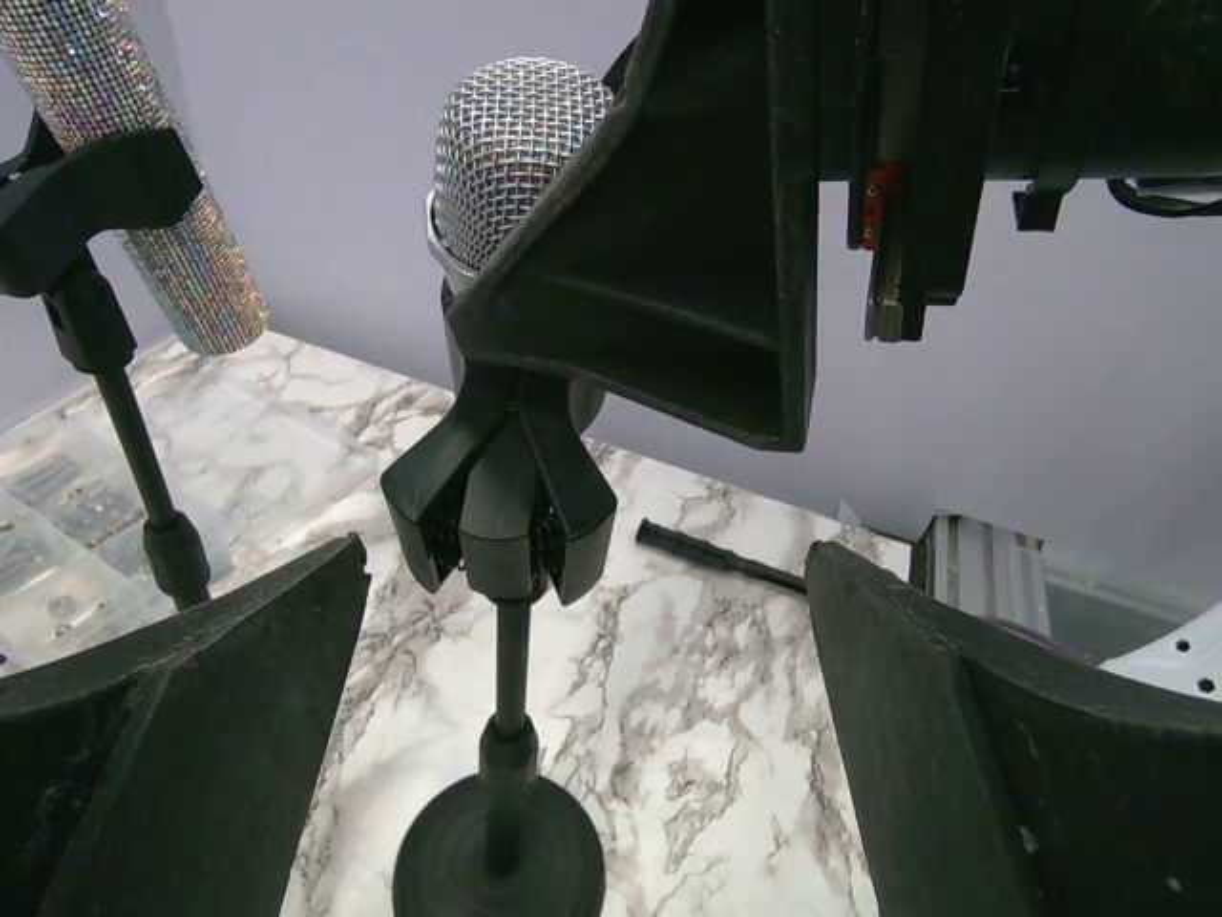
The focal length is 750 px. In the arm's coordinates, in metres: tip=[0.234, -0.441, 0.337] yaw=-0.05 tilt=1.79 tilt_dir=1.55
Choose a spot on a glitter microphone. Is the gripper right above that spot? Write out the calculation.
Glitter microphone: at (83, 65)
Where the gripper would land: (584, 562)
Error right in the picture ~ -0.173 m
Error up in the picture ~ 0.164 m
Picture right, in the arm's axes = (cos(yaw), sin(yaw)) = (cos(-0.05), sin(-0.05)) = (0.999, -0.050)
Picture up, in the arm's axes = (-sin(yaw), cos(yaw)) = (0.050, 0.999)
Move = error right * picture right + error up * picture up = -0.173 * (0.999, -0.050) + 0.164 * (0.050, 0.999) = (-0.165, 0.172) m
Goal = tip + move = (0.234, -0.441) + (-0.165, 0.172) = (0.069, -0.269) m
Length of the move = sqrt((-0.165)**2 + 0.172**2) = 0.238 m
Lined up (within 0.02 m)? 0.238 >= 0.02, so no
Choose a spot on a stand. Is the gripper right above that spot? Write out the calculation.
Stand: at (134, 180)
Where the gripper would land: (584, 562)
Error right in the picture ~ -0.166 m
Error up in the picture ~ 0.163 m
Picture right, in the arm's axes = (cos(yaw), sin(yaw)) = (cos(-0.05), sin(-0.05)) = (0.999, -0.050)
Picture up, in the arm's axes = (-sin(yaw), cos(yaw)) = (0.050, 0.999)
Move = error right * picture right + error up * picture up = -0.166 * (0.999, -0.050) + 0.163 * (0.050, 0.999) = (-0.158, 0.171) m
Goal = tip + move = (0.234, -0.441) + (-0.158, 0.171) = (0.076, -0.270) m
Length of the move = sqrt((-0.158)**2 + 0.171**2) = 0.233 m
Lined up (within 0.02 m)? 0.233 >= 0.02, so no
